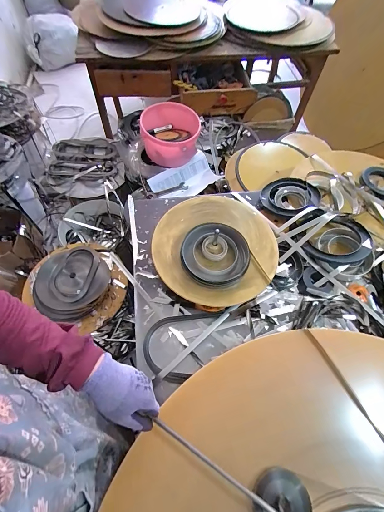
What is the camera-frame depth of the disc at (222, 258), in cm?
59.6
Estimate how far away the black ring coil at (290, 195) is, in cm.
71.2
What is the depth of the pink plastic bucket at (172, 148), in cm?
99.4
